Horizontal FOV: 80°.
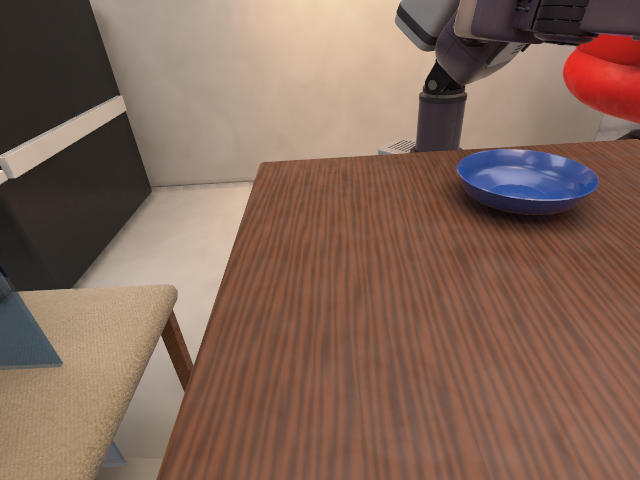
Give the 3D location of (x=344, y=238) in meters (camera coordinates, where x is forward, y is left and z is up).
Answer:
(0.640, -0.041, 0.003)

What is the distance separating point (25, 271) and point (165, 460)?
5.684 feet

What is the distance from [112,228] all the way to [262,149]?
1090 millimetres

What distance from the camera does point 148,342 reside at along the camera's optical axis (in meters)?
0.85

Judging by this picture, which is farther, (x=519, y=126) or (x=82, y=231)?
(x=519, y=126)

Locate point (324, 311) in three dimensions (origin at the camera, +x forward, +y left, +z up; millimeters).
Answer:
(496, -6, -93)

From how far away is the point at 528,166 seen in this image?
771mm

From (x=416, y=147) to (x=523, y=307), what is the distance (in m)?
1.06

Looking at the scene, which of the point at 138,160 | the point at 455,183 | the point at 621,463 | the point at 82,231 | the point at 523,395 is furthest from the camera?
the point at 138,160

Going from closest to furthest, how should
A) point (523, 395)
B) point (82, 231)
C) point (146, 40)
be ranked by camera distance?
point (523, 395), point (82, 231), point (146, 40)

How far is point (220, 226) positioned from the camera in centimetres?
229.0

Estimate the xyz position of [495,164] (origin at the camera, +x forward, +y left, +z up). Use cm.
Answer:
(78.6, -36.2, 15.6)

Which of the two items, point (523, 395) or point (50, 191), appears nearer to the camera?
point (523, 395)

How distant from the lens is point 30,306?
96.1 cm

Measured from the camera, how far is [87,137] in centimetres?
202.0

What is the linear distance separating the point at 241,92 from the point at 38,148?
48.53 inches

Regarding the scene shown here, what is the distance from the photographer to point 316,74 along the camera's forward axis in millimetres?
2417

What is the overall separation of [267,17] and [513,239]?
218.7 centimetres

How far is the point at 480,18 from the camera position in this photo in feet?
2.39

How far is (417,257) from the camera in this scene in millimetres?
582

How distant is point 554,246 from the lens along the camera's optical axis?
0.58 metres

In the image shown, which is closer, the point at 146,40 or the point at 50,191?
the point at 50,191

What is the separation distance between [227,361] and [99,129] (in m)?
2.17
